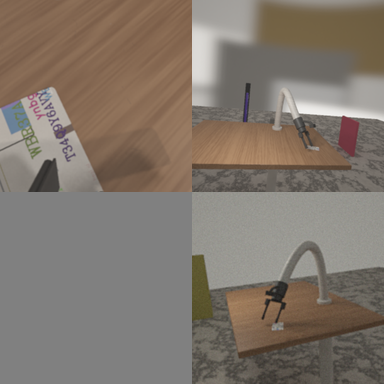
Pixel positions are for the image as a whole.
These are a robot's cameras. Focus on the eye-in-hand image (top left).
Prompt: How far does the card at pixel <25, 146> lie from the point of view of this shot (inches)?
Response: 5.8 inches

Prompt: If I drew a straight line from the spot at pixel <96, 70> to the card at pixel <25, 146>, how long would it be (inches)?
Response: 2.5 inches

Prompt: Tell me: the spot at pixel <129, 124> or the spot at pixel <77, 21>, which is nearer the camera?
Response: the spot at pixel <129, 124>

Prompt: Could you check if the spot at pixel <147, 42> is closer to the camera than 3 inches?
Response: no

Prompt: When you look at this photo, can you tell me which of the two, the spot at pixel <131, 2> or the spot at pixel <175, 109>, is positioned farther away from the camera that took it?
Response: the spot at pixel <131, 2>

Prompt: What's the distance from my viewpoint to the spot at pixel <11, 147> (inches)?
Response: 5.8 inches

